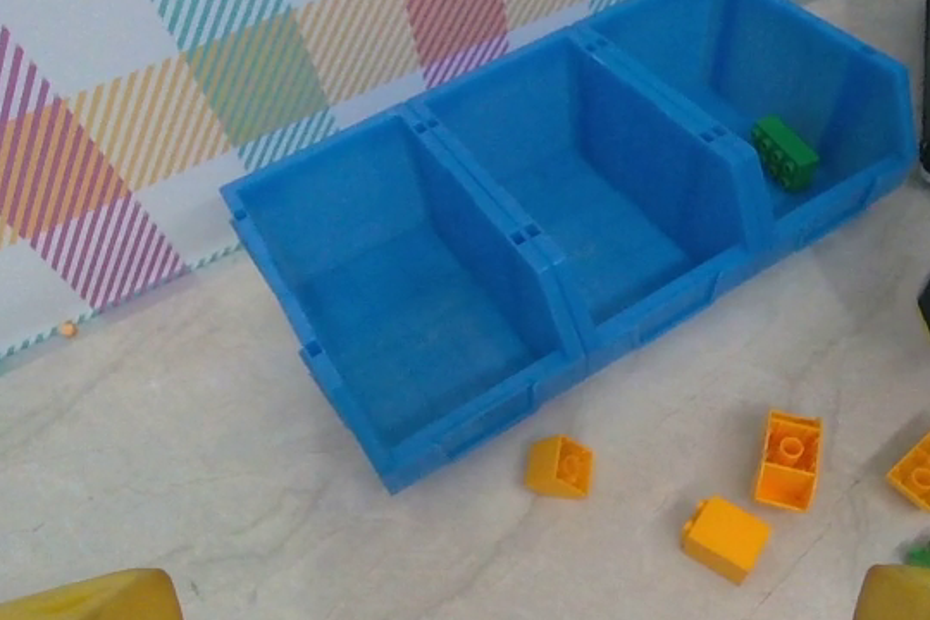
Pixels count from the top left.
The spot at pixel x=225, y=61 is 148 mm above the tabletop.
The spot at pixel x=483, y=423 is 40 mm above the tabletop.
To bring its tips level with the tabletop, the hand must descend 331 mm.
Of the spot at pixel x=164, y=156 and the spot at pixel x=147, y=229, the spot at pixel x=164, y=156 is higher.
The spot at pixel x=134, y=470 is 0 mm above the tabletop.
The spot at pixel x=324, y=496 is 0 mm above the tabletop.
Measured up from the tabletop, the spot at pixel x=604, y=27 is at 106 mm.
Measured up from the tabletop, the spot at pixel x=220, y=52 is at 155 mm.
